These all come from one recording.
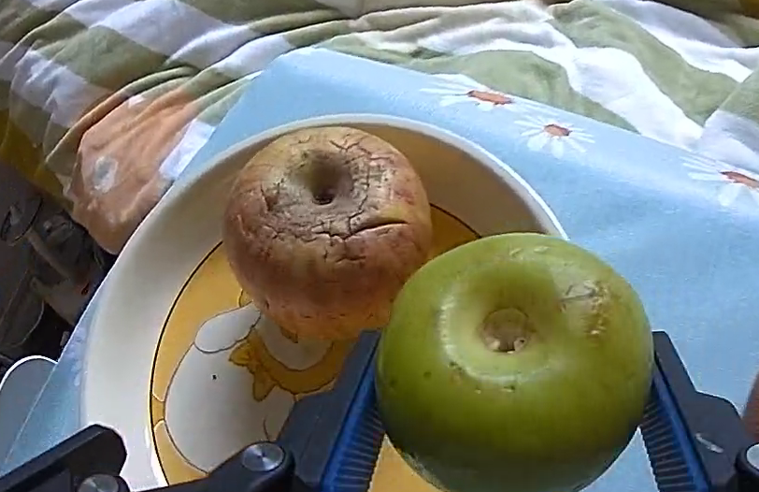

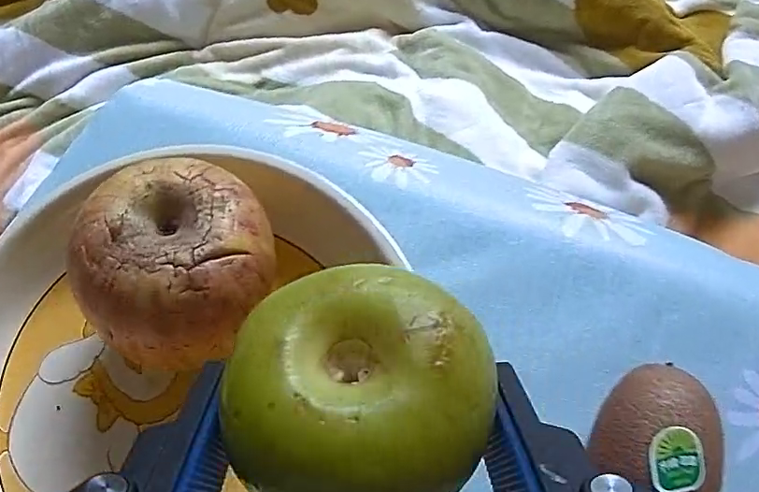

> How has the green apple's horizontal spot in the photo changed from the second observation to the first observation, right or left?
Right
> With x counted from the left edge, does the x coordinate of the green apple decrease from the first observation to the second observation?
Yes
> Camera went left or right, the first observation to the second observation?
Right
